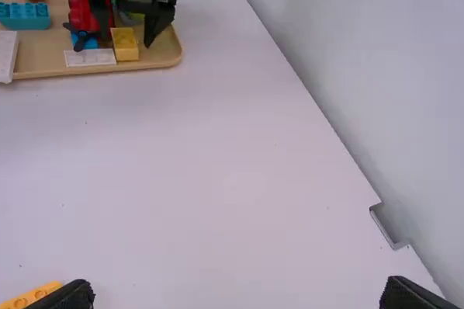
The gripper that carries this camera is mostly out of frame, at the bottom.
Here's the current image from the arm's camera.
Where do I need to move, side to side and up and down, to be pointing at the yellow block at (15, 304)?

0.192 meters to the left; 0.133 meters down

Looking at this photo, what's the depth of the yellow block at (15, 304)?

around 0.258 meters

